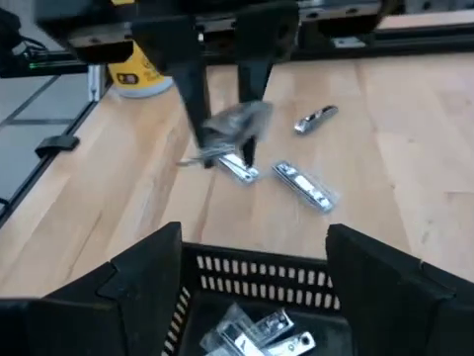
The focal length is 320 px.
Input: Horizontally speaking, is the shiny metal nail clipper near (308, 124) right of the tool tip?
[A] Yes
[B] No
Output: A
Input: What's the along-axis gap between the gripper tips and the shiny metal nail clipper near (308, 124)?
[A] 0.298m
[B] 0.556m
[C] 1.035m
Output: A
